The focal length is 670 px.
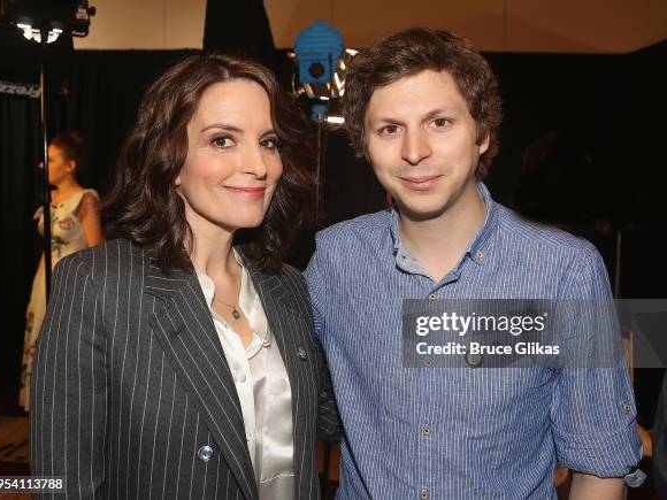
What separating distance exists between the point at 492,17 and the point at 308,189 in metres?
4.72

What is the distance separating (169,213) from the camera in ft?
5.62

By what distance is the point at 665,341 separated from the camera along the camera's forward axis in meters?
2.54

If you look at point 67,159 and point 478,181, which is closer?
point 478,181

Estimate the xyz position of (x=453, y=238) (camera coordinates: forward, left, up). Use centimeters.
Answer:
(168, -30, 3)

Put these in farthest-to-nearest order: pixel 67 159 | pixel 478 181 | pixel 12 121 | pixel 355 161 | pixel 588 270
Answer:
1. pixel 12 121
2. pixel 355 161
3. pixel 67 159
4. pixel 478 181
5. pixel 588 270

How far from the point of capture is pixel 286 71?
609 centimetres

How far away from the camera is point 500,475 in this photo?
1.56m

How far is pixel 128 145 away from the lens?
173 cm

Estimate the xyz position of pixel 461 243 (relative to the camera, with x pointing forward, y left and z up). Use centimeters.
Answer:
(168, -32, 2)

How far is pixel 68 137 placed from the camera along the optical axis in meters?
4.84

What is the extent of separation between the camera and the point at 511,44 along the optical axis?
613 cm

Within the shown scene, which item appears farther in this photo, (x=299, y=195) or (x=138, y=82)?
(x=138, y=82)

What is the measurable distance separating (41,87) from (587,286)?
229 centimetres

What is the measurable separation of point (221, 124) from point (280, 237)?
478 mm

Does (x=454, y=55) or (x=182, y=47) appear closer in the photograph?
(x=454, y=55)

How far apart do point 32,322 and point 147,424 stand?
3.72 meters

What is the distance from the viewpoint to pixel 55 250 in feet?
15.3

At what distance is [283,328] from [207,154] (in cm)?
50

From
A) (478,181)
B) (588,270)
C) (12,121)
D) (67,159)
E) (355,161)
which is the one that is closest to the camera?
(588,270)

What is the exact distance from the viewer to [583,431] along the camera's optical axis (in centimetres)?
155

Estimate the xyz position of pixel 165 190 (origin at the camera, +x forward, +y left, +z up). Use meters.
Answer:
(1.71, 0.43, 0.15)

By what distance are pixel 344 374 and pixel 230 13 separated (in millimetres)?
1473
